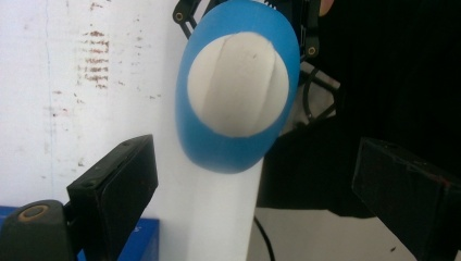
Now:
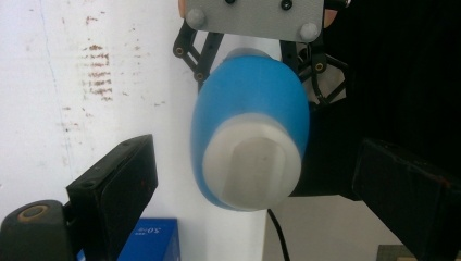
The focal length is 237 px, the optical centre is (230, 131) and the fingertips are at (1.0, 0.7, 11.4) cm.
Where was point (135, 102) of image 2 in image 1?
[130, 93]
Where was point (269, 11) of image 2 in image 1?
out of view
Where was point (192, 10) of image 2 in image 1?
out of view
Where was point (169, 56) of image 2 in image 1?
[170, 49]
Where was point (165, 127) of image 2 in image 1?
[158, 121]
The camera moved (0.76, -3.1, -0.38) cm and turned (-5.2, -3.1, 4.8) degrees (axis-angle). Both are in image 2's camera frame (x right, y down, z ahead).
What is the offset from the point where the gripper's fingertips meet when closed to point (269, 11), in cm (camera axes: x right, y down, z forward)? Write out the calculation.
Same point in image 1: out of view, so can't triangulate
Estimated depth ≈ 13.9 cm
Right of the camera = (x - centre x) · depth / focal length = (269 - 230) · 13.9 / 237 = 2.3 cm
Down from the camera = (y - centre y) · depth / focal length = (11 - 131) · 13.9 / 237 = -7.0 cm
From the fingertips = (right, down, depth) - fingertips = (2.3, -7.0, 13.9) - (1.0, 0.7, 11.4) = (1.3, -7.7, 2.5) cm
Would closing now pinch that exact spot? no
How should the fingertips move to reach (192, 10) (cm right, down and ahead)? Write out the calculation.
Same point in image 1: out of view, so can't triangulate
Estimated depth ≈ 14.2 cm
Right of the camera = (x - centre x) · depth / focal length = (192 - 230) · 14.2 / 237 = -2.3 cm
Down from the camera = (y - centre y) · depth / focal length = (10 - 131) · 14.2 / 237 = -7.2 cm
From the fingertips = (right, down, depth) - fingertips = (-2.3, -7.2, 14.2) - (1.0, 0.7, 11.4) = (-3.3, -7.9, 2.8) cm
Would closing now pinch that exact spot? no
